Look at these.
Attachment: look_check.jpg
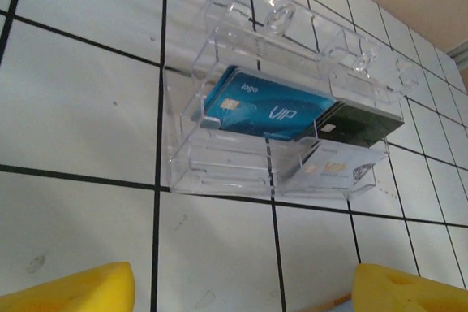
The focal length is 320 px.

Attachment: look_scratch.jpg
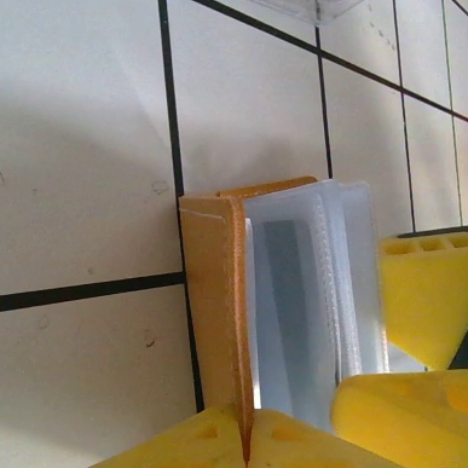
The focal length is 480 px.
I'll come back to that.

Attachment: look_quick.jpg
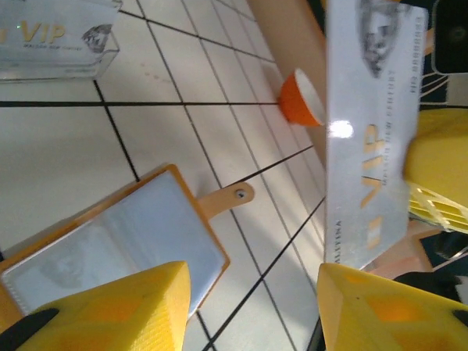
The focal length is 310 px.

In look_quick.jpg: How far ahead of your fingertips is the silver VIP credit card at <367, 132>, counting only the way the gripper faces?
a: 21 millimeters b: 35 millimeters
a
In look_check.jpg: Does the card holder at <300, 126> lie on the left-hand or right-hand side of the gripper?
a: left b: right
b
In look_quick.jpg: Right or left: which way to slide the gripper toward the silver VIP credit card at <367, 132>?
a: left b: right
b
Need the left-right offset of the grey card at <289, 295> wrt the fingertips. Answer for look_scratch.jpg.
Right by 12 millimeters
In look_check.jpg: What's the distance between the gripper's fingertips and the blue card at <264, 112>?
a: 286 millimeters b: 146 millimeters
b
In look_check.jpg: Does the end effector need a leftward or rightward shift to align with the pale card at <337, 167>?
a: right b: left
a
